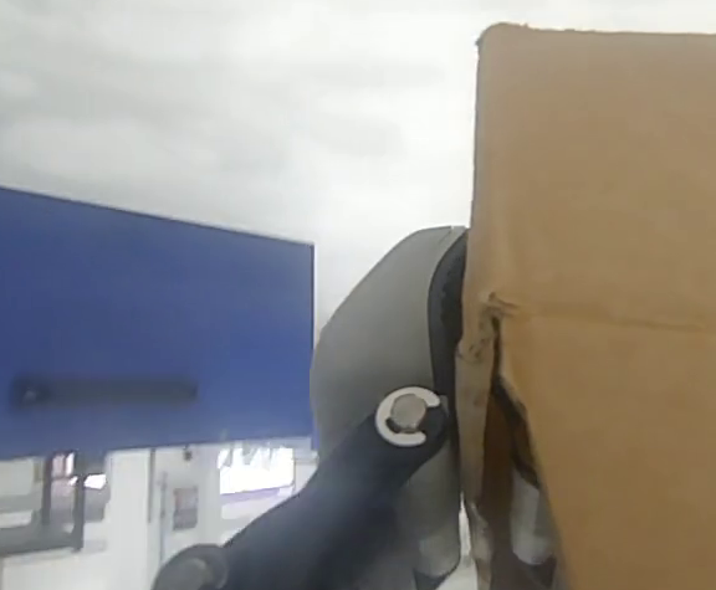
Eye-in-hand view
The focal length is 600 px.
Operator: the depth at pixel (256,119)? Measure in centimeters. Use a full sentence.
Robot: The distance between the lens and pixel (256,119) is 35 centimeters.
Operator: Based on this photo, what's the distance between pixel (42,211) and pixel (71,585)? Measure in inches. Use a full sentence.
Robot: The distance of pixel (42,211) from pixel (71,585) is about 271 inches.
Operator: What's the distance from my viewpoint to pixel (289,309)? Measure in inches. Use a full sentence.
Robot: The depth of pixel (289,309) is 25 inches.
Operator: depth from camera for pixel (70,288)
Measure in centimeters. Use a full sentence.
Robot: Pixel (70,288) sits 52 centimeters from the camera.
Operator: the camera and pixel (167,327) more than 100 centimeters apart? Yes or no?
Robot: no
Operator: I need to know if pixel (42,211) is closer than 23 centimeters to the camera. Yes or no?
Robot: no
